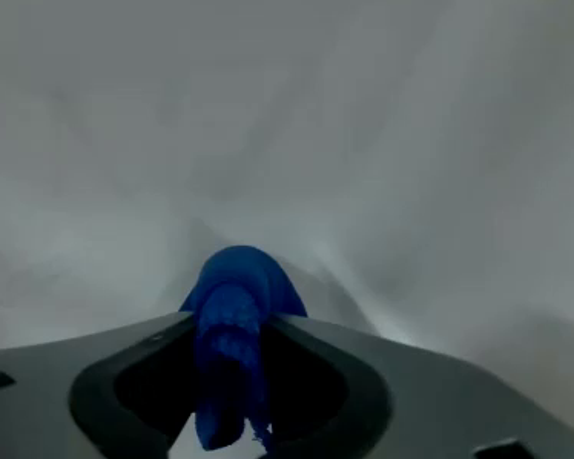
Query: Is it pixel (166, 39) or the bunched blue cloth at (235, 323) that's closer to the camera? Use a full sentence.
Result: Of the two, pixel (166, 39) and the bunched blue cloth at (235, 323), the one nearest the camera is the bunched blue cloth at (235, 323).
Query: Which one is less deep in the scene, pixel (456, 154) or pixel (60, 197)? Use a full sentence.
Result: Looking at pixel (456, 154) and pixel (60, 197), the camera sits closer to pixel (60, 197).
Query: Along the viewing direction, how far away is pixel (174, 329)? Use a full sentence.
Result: From the lens, pixel (174, 329) is about 0.079 m away.
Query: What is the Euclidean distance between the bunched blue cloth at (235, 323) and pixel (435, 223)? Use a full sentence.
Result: The vector from the bunched blue cloth at (235, 323) to pixel (435, 223) has a length of 0.154 m.
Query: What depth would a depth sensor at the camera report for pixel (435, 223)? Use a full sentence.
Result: The distance from the camera to pixel (435, 223) is 0.163 m.
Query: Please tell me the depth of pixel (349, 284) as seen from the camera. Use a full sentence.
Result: The depth at pixel (349, 284) is 0.166 m.
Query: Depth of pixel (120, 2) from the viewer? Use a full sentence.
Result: The camera sees pixel (120, 2) at a depth of 0.089 m.
